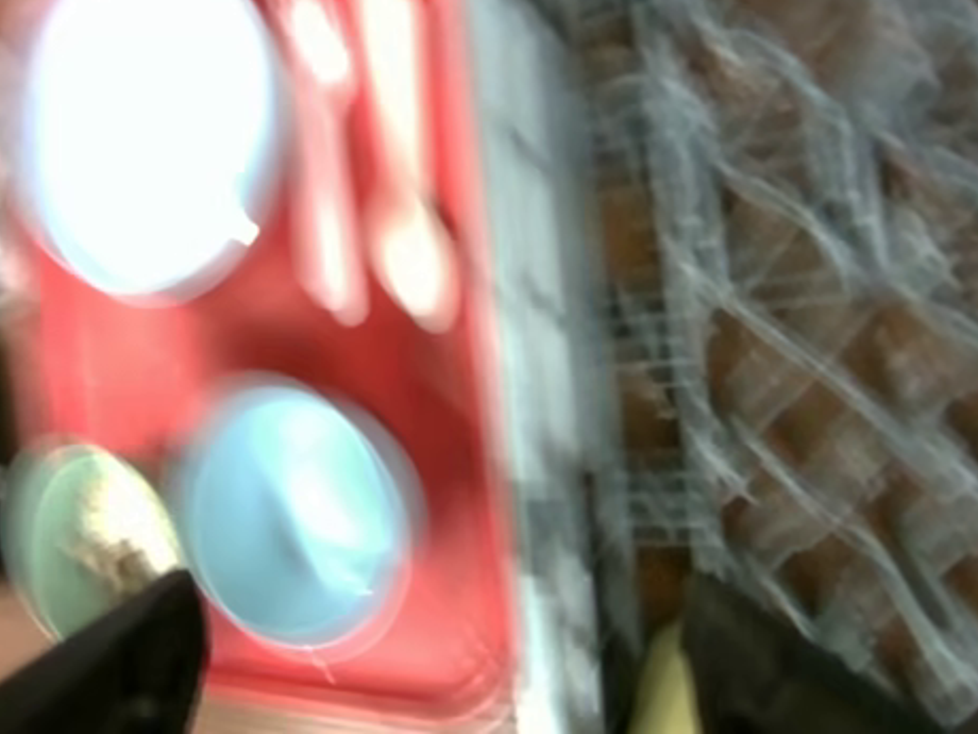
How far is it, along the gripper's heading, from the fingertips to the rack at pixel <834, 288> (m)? 0.164 m
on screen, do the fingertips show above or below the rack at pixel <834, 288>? below
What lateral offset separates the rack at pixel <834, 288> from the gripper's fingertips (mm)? 141 mm right
